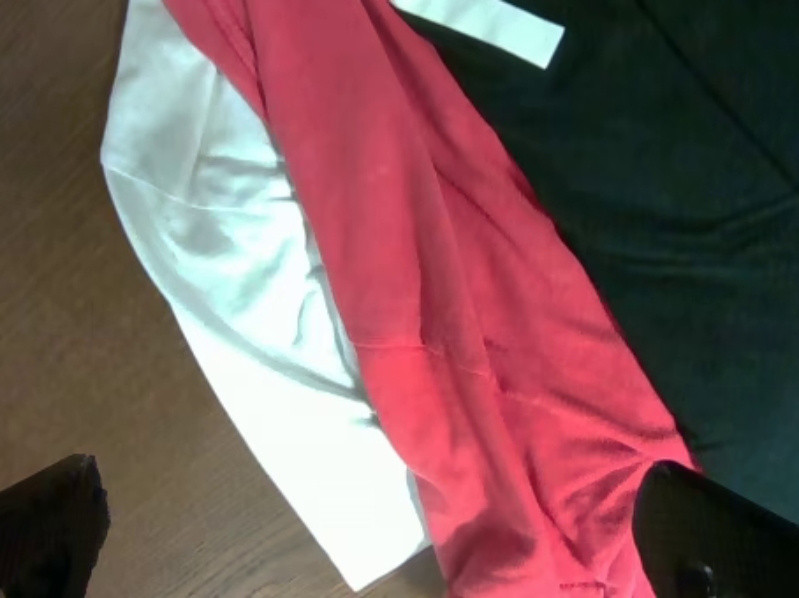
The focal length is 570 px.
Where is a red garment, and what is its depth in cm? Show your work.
Position in the image: (525, 419)
Opposite edges: (339, 307), (536, 207)
Size in the image = sqrt((536 - 339)**2 + (307 - 207)**2) = 221 px
Actual size ~ 8.5 cm
Depth = focal length * actual size / size in the image = 570 * 8.5 / 221 = 21.9 cm
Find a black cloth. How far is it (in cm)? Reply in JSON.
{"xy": [717, 132], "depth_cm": 19.8}
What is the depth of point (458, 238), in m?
0.223
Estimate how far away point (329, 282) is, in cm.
22.7
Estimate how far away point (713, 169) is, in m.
0.200
